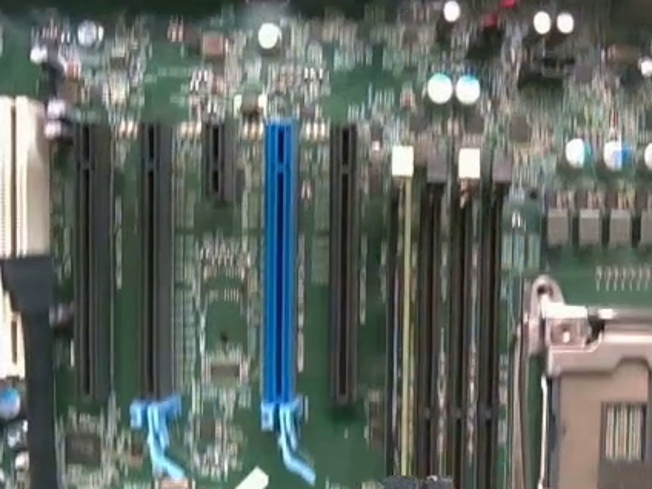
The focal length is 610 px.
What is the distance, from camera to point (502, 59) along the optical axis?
202 millimetres

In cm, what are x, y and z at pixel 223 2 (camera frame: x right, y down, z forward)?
(-3.3, -8.0, 20.9)

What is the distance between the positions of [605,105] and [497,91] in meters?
0.037

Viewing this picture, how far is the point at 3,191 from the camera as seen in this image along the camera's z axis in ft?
0.646

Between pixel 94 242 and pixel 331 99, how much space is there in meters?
0.090

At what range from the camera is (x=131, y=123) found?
21.0 cm

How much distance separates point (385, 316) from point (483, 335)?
0.034 m

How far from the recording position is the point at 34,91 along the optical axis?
0.213 m

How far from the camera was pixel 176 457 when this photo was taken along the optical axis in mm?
206

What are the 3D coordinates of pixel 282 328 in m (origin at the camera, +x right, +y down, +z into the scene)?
(-0.014, 0.027, 0.196)

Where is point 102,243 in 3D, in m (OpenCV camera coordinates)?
(-0.072, 0.000, 0.205)

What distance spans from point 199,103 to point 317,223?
56 millimetres

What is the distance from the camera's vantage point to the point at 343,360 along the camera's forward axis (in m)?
0.197

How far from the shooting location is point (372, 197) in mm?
203

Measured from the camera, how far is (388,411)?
0.653 ft

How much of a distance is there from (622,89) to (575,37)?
24mm

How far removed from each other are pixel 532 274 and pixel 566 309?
0.016 meters

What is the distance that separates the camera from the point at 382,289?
201 millimetres
